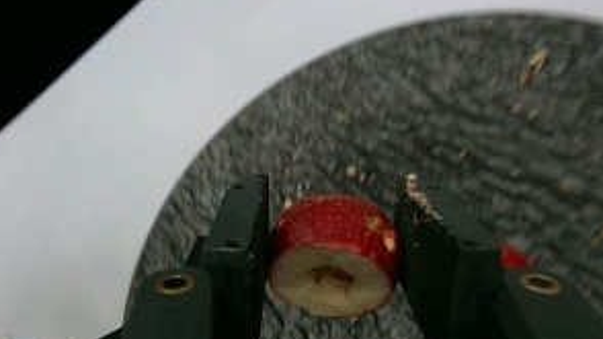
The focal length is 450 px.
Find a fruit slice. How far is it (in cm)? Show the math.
Pixel: (331, 276)
Endpoints: (273, 255), (396, 255)
Span in pixels = 396 - 273 = 123 px
True span: about 2.7 cm
Distance from the camera = focal length * true span / span in pixels = 450 * 2.7 / 123 = 9.9 cm
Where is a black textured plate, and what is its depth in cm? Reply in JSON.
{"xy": [585, 157], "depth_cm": 13.5}
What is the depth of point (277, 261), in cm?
9.8
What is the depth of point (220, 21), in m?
0.344
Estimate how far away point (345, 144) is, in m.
0.188
